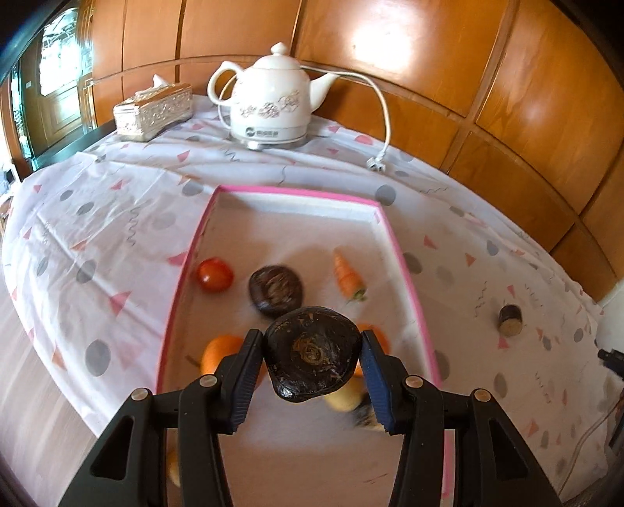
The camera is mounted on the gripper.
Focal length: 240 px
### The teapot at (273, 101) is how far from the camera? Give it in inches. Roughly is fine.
12 in

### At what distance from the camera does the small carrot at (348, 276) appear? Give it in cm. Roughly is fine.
21 cm

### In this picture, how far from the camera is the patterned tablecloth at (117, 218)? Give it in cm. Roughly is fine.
22 cm

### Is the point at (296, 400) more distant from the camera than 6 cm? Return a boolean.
true

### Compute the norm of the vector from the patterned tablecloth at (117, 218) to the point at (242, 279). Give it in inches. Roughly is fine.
8 in

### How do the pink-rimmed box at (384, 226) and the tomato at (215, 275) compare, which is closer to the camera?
the tomato

